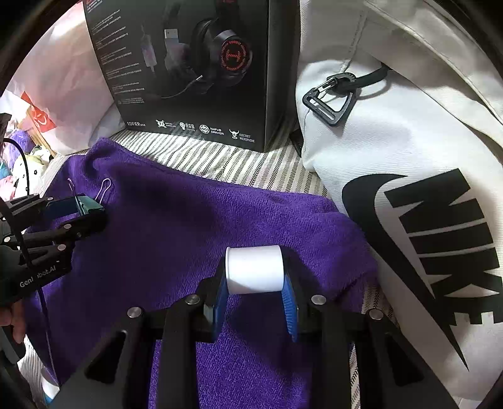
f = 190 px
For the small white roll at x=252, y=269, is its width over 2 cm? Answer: Yes
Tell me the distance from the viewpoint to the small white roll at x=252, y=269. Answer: About 10.1 cm.
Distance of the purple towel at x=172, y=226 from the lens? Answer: Somewhere near 14.1 cm.
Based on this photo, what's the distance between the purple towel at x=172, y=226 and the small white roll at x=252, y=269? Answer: Estimated: 7.7 cm.
